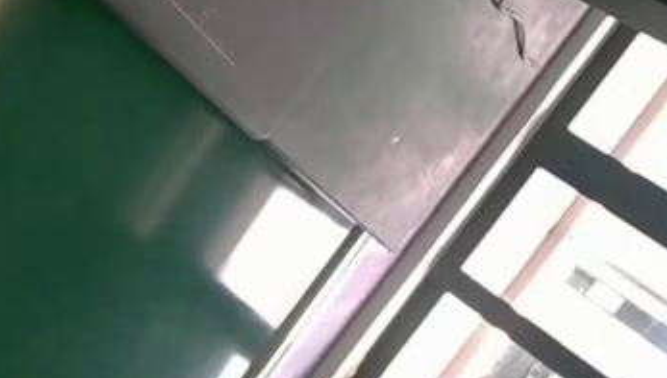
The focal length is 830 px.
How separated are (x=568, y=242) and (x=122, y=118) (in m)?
1.878

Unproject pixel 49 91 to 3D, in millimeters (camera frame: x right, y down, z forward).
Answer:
(-107, -36, 318)

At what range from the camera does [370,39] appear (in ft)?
1.441

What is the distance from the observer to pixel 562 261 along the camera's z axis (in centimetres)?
209.0

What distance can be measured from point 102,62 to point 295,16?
90mm

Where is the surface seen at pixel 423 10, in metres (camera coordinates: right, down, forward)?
(0.050, -0.098, 0.470)

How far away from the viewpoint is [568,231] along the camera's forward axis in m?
2.107

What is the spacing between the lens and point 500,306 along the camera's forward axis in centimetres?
206.3

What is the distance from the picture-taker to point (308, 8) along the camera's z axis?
0.378 meters

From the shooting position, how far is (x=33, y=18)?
29.4 centimetres

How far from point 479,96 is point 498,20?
77 millimetres

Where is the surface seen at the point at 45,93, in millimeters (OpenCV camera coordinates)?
(-109, -36, 317)

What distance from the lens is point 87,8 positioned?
31.1 centimetres

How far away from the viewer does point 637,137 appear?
2106 millimetres

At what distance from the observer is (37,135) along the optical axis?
326mm
